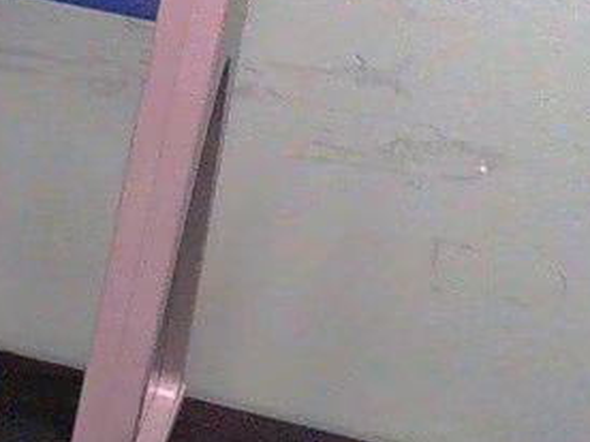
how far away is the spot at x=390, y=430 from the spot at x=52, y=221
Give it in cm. 21.3 centimetres
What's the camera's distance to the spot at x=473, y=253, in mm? 428 millimetres
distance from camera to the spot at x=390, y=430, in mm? 459 millimetres
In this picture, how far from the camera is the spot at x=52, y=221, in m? 0.433 metres
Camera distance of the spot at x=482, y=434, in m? 0.457 metres
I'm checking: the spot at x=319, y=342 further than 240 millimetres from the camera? Yes
